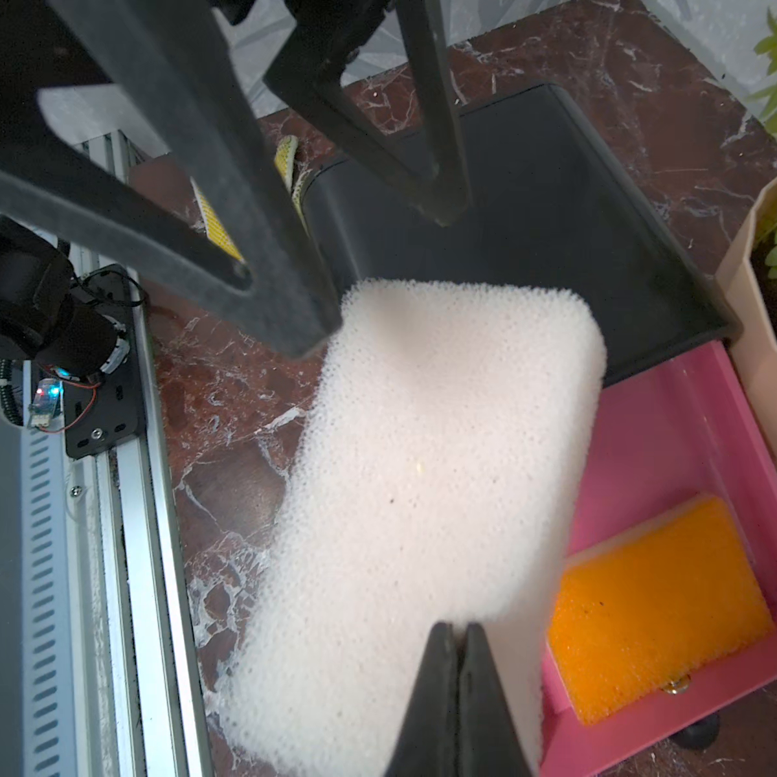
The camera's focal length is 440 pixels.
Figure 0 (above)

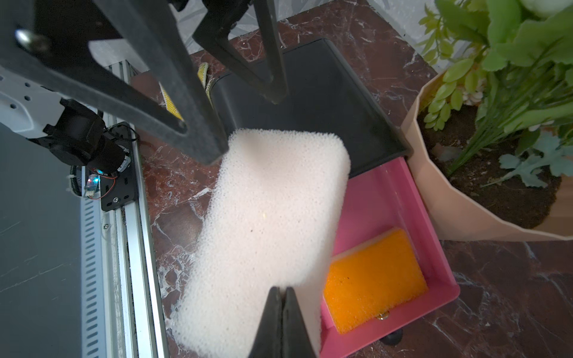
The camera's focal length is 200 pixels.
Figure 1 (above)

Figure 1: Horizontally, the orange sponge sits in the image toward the right.
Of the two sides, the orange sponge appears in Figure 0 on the right.
